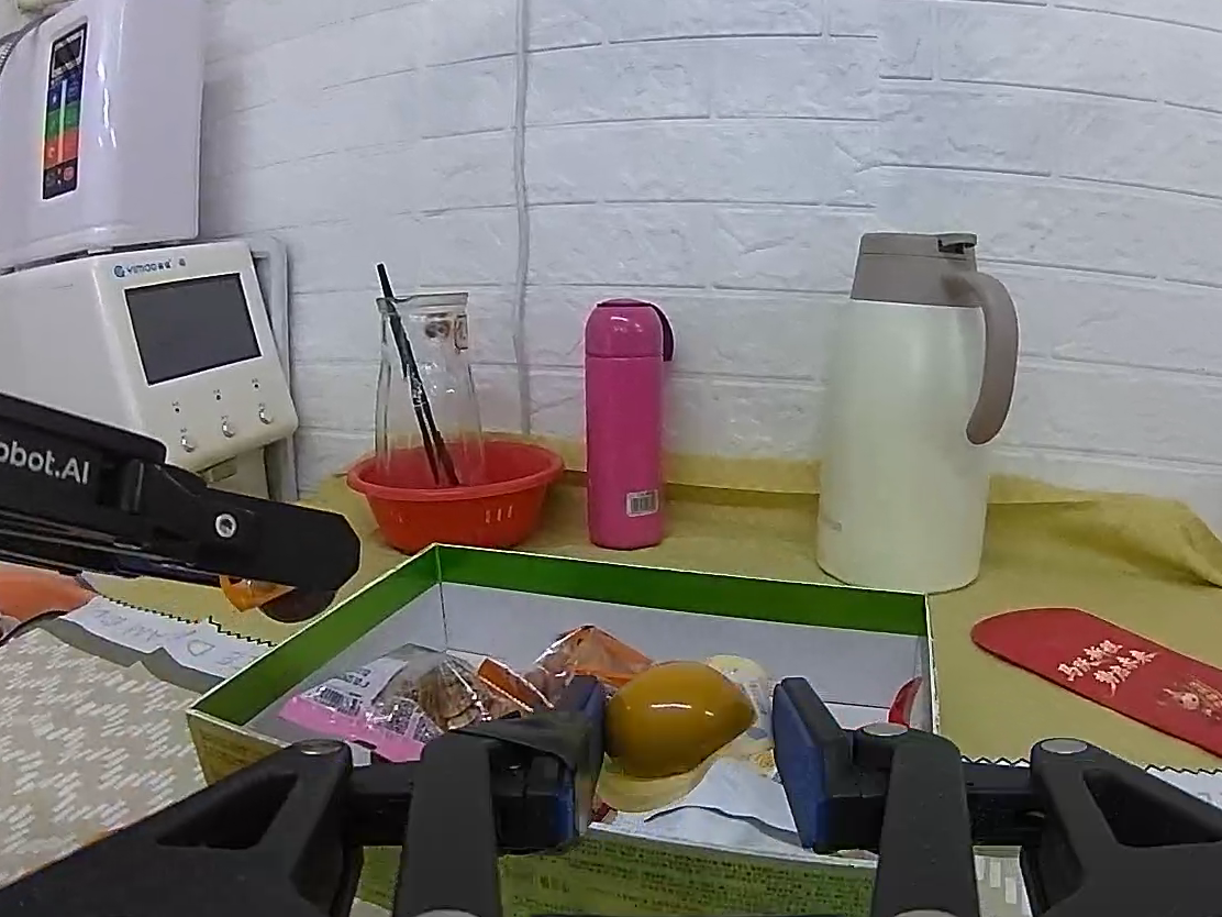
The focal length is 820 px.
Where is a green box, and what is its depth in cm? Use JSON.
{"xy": [855, 643], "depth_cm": 42.3}
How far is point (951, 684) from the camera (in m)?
0.46
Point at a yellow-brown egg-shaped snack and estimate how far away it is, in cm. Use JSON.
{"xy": [690, 728], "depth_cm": 12.7}
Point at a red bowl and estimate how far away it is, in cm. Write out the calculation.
Position in the image: (501, 509)
Opposite edges: (366, 500), (546, 489)
Apparent span = √((546 - 366)² + (500 - 489)²) = 180 px
Real span ≈ 15.1 cm
Distance from the camera = focal length · real span / apparent span = 820 · 15.1 / 180 = 68.8 cm
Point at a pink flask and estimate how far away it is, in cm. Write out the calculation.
Position in the image: (630, 341)
Opposite edges: (629, 300), (629, 549)
Apparent span = 549 - 300 = 249 px
Real span ≈ 20.6 cm
Distance from the camera = focal length · real span / apparent span = 820 · 20.6 / 249 = 67.8 cm
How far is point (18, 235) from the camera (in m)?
0.65
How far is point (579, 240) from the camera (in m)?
0.73
